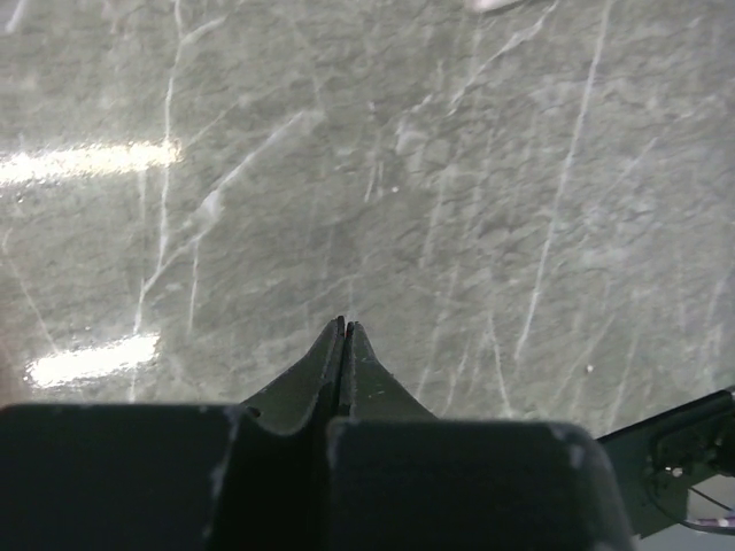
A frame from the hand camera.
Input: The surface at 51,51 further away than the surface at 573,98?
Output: nope
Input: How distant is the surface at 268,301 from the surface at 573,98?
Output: roughly 11.0 inches
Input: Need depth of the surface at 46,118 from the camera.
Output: roughly 9.5 inches
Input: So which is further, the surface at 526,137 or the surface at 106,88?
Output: the surface at 526,137
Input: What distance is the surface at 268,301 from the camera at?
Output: roughly 11.7 inches
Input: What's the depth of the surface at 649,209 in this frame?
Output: roughly 15.4 inches
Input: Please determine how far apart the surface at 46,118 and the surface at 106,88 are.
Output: roughly 1.4 inches
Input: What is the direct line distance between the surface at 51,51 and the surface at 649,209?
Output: roughly 17.7 inches
